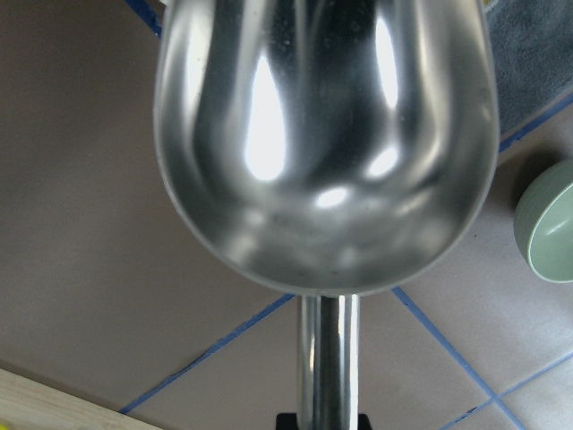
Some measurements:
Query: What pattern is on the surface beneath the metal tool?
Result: It has plain tiles separated by blue lines.
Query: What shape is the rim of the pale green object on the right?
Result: The part of its rim in view is rounded.
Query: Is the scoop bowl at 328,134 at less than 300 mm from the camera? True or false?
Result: True
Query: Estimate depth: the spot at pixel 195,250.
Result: It's roughly 381 mm from the lens.
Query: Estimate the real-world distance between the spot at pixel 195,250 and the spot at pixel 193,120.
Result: That's roughly 263 mm.
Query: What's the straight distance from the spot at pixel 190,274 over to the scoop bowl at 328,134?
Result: ~296 mm
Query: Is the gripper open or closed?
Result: It looks closed.
